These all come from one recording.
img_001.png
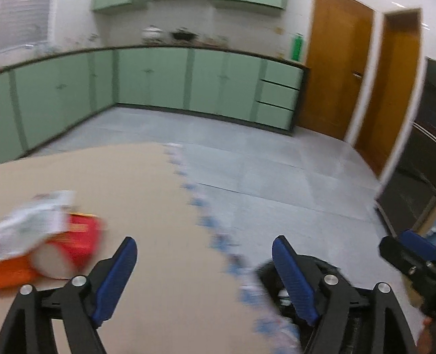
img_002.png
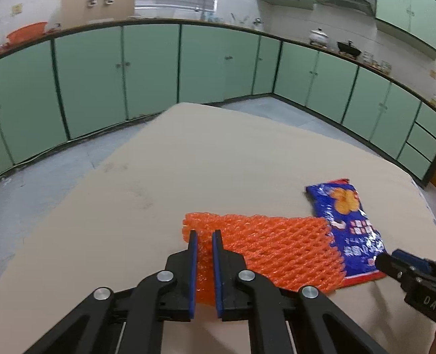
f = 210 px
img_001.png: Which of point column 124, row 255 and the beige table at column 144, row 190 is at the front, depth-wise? point column 124, row 255
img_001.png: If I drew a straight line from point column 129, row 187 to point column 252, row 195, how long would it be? 35.2in
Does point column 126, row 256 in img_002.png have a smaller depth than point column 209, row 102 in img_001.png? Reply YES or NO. YES
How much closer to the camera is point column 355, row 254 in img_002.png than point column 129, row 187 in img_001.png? 5.2in
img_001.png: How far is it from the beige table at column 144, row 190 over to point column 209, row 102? 71.7in
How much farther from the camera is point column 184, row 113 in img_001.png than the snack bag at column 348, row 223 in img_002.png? 73.3in
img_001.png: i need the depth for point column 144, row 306 6.0in
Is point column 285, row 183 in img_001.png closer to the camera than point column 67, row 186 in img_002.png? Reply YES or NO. NO
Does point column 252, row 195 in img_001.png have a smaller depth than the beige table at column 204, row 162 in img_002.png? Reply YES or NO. NO
